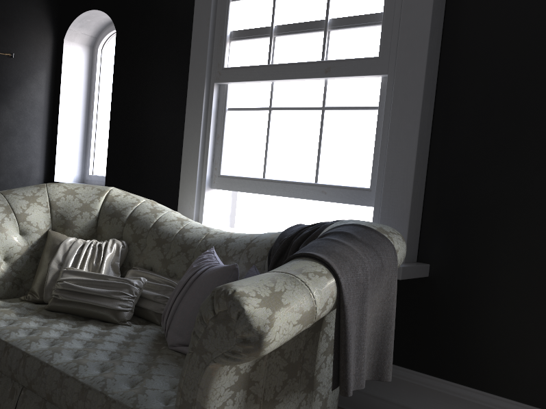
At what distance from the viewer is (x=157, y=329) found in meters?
3.14

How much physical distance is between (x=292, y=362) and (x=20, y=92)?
14.4 feet

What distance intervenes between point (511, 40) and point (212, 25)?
2.05 metres

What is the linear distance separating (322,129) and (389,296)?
64.8 inches

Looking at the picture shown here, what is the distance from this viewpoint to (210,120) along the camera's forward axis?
165 inches

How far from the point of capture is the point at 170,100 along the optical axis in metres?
4.65

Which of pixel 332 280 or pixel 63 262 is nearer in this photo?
pixel 332 280

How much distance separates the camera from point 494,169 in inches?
117

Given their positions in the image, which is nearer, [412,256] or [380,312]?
[380,312]

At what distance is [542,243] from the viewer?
2818 mm

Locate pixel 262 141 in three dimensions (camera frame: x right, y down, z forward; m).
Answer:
(-0.07, -0.41, 3.98)

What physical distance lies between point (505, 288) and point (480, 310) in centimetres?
17

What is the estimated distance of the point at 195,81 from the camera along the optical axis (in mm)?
4266

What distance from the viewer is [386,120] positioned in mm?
3275

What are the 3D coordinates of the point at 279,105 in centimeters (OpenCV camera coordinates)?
(4, -63, 389)

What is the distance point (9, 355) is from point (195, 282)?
0.89 metres

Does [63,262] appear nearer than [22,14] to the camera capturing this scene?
Yes

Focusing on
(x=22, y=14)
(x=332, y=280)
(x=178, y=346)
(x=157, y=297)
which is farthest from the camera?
(x=22, y=14)

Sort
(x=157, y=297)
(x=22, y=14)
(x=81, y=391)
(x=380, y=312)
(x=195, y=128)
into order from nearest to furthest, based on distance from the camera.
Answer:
1. (x=380, y=312)
2. (x=81, y=391)
3. (x=157, y=297)
4. (x=195, y=128)
5. (x=22, y=14)

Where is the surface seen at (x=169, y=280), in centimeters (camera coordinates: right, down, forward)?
(-57, 41, 332)

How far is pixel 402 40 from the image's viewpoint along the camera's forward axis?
3.20 m

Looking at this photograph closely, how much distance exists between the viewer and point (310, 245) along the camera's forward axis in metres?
2.16

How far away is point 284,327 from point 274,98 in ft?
7.83
